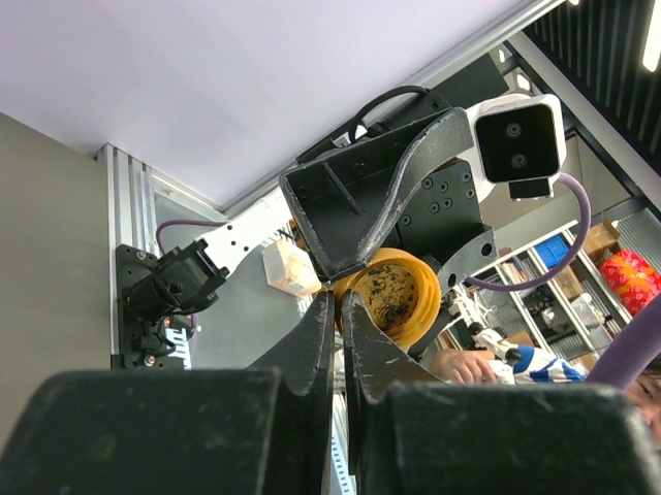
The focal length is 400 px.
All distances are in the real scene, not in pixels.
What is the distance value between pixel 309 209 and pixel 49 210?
52.0 cm

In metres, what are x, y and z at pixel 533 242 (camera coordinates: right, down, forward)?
(1.860, -0.050, 3.779)

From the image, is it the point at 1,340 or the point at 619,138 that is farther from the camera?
the point at 619,138

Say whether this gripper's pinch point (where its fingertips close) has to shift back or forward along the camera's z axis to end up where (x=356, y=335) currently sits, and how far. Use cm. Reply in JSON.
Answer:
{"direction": "back", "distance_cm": 5.0}

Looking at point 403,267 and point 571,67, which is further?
point 571,67

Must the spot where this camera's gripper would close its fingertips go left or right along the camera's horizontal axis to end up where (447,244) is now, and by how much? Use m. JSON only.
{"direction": "right", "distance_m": 0.063}

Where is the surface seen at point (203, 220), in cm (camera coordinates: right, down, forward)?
(-28.0, -5.9, 85.5)

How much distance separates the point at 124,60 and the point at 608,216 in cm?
419.4

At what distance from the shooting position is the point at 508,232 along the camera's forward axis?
159.02 inches

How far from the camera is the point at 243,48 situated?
0.630 meters

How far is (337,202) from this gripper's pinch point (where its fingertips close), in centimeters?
5.2

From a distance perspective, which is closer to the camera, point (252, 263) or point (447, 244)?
point (447, 244)

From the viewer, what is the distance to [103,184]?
2.147 feet

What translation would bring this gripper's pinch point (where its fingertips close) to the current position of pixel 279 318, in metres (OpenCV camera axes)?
(-0.129, 0.140, 0.766)

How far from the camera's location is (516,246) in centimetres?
394.6

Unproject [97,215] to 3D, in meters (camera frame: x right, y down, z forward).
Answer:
(-0.362, -0.050, 0.609)

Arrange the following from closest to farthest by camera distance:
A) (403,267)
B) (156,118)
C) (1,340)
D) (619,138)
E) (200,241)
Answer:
(403,267) < (1,340) < (200,241) < (156,118) < (619,138)

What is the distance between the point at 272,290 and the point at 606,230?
375.9 cm

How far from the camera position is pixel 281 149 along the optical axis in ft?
2.752

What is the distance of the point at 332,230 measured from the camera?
0.159 metres

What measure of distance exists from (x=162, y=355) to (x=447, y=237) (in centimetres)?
48.4

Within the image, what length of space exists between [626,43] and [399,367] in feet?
13.083

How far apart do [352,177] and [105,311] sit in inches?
18.82

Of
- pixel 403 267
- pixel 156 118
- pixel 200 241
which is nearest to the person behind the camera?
pixel 403 267

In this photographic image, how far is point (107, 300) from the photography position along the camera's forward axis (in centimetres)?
55.0

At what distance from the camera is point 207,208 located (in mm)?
882

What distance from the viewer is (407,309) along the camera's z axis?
0.158 m
